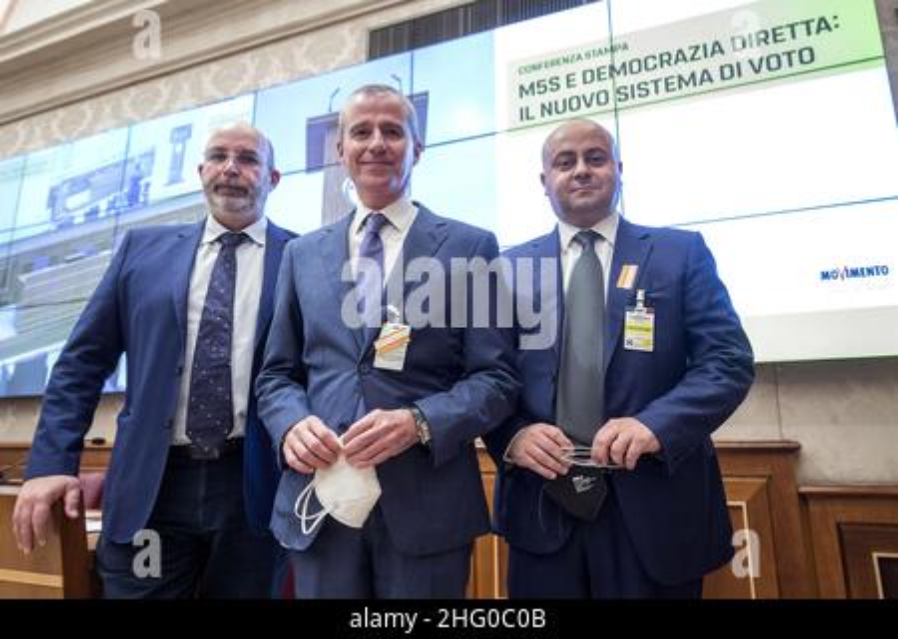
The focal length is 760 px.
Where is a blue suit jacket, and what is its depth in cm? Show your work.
Position in the image: (647, 396)
Endpoints: (643, 564), (663, 232)
Span in pixels = √((663 − 643)² + (564 − 232)²) = 333 px
Physical span ≈ 63.5 cm
Depth = focal length × physical span / span in pixels = 760 × 63.5 / 333 = 144.9 cm
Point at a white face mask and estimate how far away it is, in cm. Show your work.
Position in the image: (340, 496)
Endpoints: (296, 514), (376, 478)
Span in pixels = √((376 − 296)² + (514 − 478)²) = 88 px
Physical span ≈ 14.3 cm
Depth = focal length × physical span / span in pixels = 760 × 14.3 / 88 = 123.5 cm
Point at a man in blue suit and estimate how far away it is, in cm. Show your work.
Position in the image: (382, 378)
Endpoints: (382, 86), (382, 598)
Span in pixels = 598 − 86 = 512 px
Physical span ≈ 90.7 cm
Depth = focal length × physical span / span in pixels = 760 × 90.7 / 512 = 134.6 cm
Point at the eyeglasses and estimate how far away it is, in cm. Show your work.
Position in the image: (232, 158)
Endpoints: (204, 156), (260, 160)
Span in pixels = √((260 − 204)² + (160 − 156)²) = 56 px
Physical span ≈ 12.7 cm
Depth = focal length × physical span / span in pixels = 760 × 12.7 / 56 = 172.4 cm
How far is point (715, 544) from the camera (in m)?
1.425
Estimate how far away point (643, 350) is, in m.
1.483
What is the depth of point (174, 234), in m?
1.747
